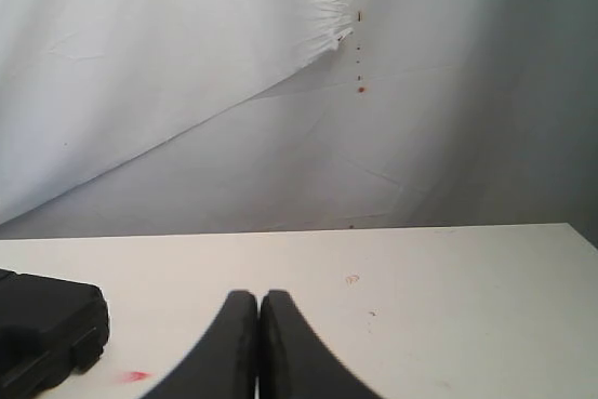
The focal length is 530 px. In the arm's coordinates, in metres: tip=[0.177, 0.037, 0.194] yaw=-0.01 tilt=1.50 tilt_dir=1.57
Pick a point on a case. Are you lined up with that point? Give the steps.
Case: pixel (15, 320)
Where the gripper would land if it went straight down: below the image
Offset right in the image ≈ -0.205 m
Offset up in the image ≈ 0.266 m
Image right, in the arm's axes = (cos(yaw), sin(yaw)) = (cos(-0.01), sin(-0.01)) = (1.000, -0.010)
Image up, in the arm's axes = (-sin(yaw), cos(yaw)) = (0.010, 1.000)
Move = offset right × image right + offset up × image up = -0.205 × (1.000, -0.010) + 0.266 × (0.010, 1.000) = (-0.202, 0.268) m
New position = tip + move = (0.177, 0.037) + (-0.202, 0.268) = (-0.025, 0.305) m
Length of the move = √((-0.202)² + 0.268²) = 0.336 m
Lined up (within 0.02 m)? 0.336 ≥ 0.02, so no
